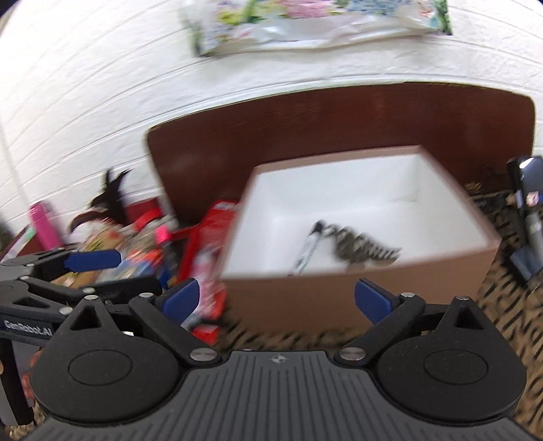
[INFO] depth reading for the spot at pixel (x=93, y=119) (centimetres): 41.9
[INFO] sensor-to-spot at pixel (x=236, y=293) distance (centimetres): 24.7
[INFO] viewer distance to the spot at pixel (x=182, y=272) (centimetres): 33.1
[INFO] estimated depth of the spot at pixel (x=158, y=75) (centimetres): 37.5
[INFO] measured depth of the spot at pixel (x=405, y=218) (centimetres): 41.3
